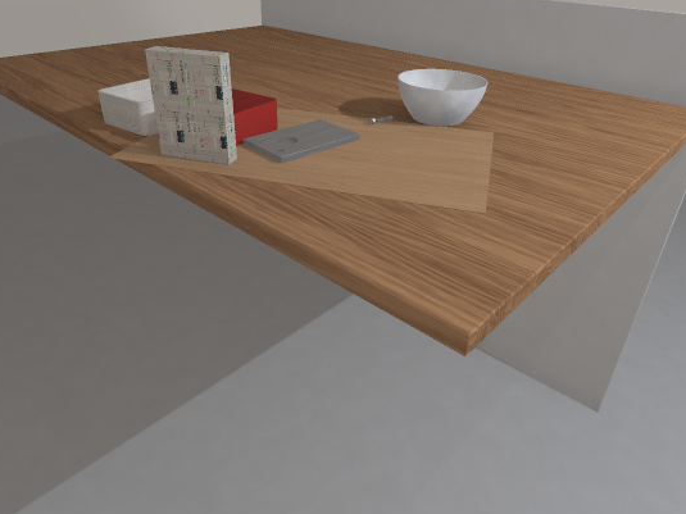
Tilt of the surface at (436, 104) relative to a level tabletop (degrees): 69
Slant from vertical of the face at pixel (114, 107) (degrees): 0
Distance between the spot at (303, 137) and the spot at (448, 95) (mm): 274
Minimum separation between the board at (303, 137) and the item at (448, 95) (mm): 138
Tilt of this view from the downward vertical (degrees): 57
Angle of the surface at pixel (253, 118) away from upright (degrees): 0
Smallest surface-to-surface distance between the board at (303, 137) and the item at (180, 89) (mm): 43
